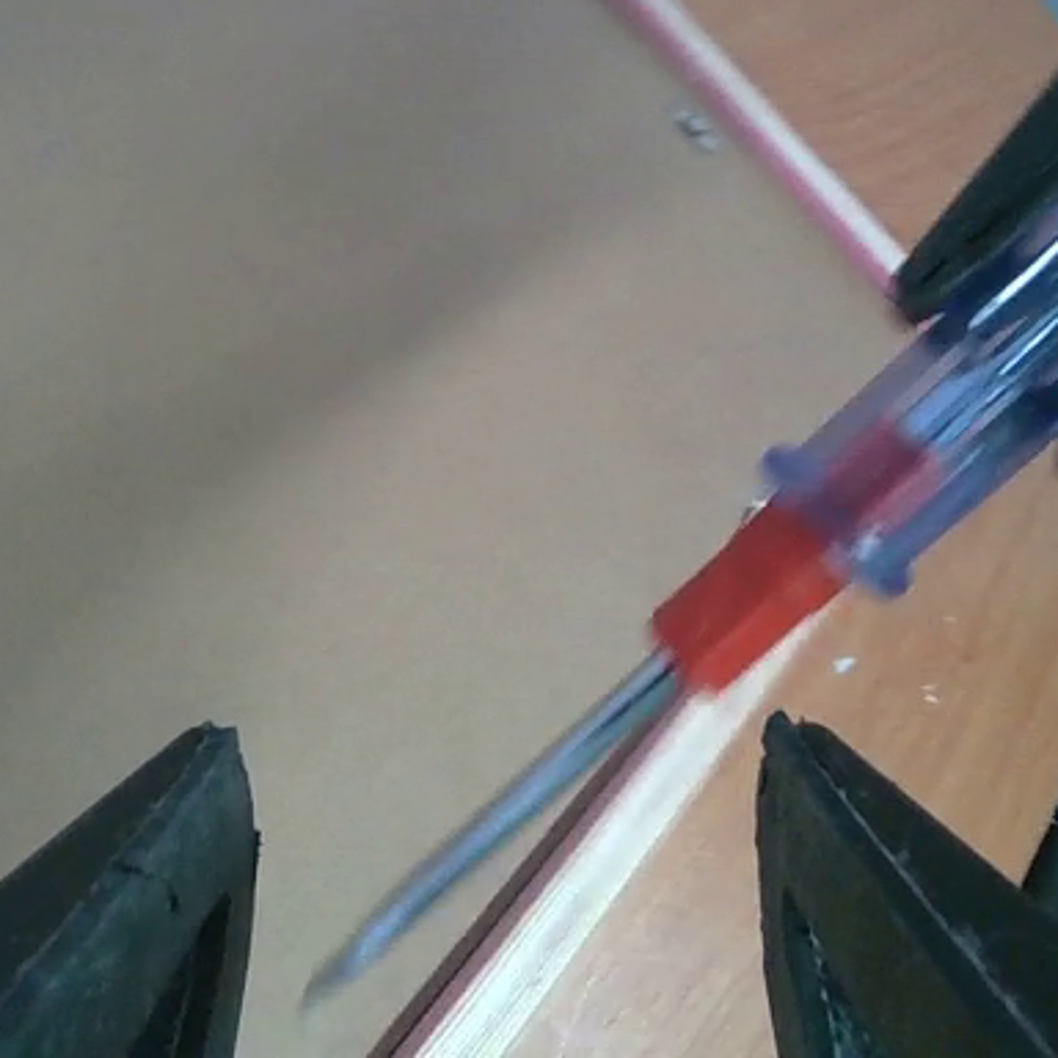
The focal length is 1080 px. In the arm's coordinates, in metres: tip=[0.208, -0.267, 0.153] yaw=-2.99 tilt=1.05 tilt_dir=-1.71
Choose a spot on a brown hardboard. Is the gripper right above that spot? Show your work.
Brown hardboard: pixel (196, 293)
Spot straight below the gripper: (172, 929)
Gap right in the picture ~ -0.017 m (as if seen from straight overhead; perspective puts the point's pixel right of the landing spot)
Gap up in the picture ~ 0.143 m
Picture right, in the arm's axes = (cos(yaw), sin(yaw)) = (cos(-2.99), sin(-2.99)) = (-0.989, -0.151)
Picture up, in the arm's axes = (-sin(yaw), cos(yaw)) = (0.151, -0.989)
Move = gap right * picture right + gap up * picture up = -0.017 * (-0.989, -0.151) + 0.143 * (0.151, -0.989) = (0.038, -0.139) m
New position = tip + move = (0.208, -0.267) + (0.038, -0.139) = (0.246, -0.406) m
Distance to move = sqrt(0.038**2 + (-0.139)**2) = 0.144 m
Lined up (within 0.02 m)? 0.144 >= 0.02, so no
